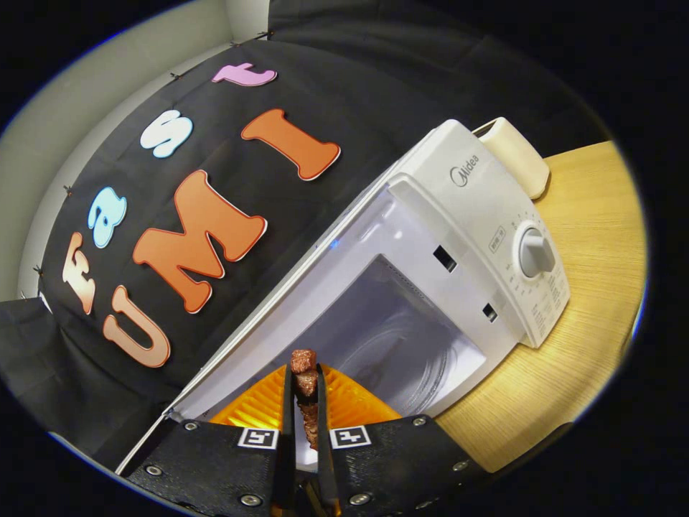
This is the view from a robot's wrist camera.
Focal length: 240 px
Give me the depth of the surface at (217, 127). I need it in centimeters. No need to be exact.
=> 52 cm
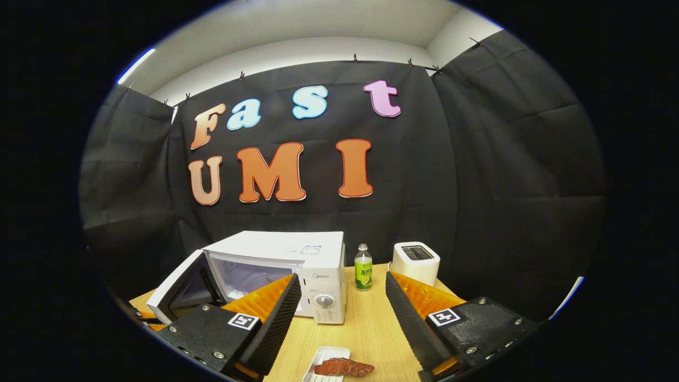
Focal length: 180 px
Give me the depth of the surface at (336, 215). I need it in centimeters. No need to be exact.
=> 81 cm
